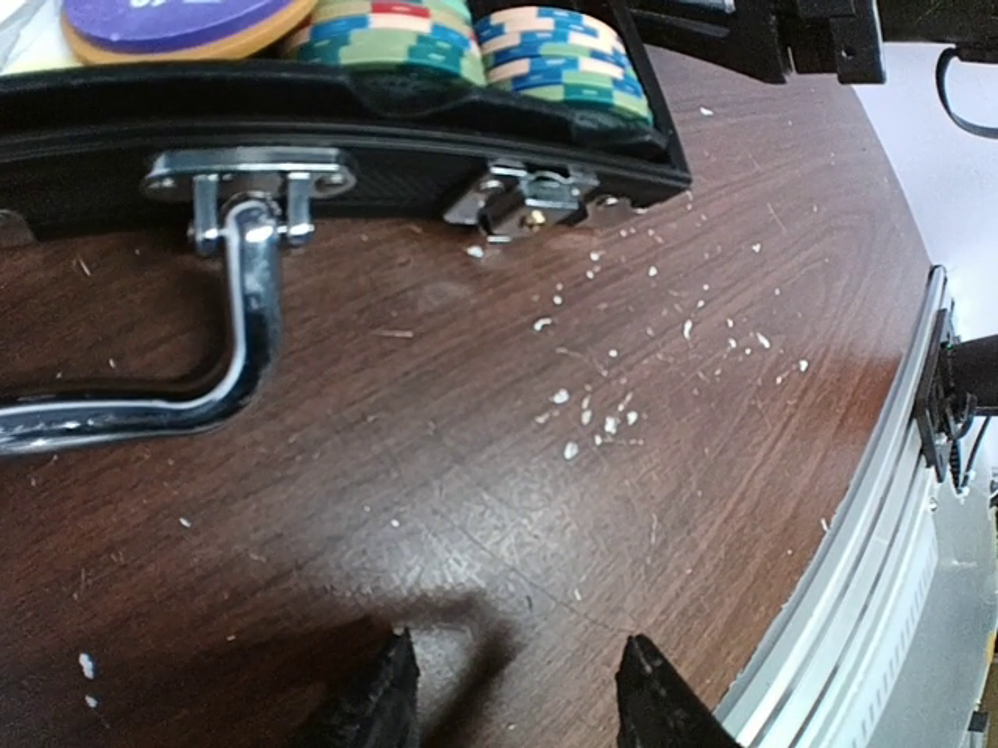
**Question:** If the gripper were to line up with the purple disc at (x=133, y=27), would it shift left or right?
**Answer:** Left.

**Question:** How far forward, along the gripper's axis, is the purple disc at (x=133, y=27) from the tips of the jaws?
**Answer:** 7 mm.

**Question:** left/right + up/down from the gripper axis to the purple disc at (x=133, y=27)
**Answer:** 59 mm left, 115 mm up.

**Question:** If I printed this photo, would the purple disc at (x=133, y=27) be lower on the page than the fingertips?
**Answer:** No.

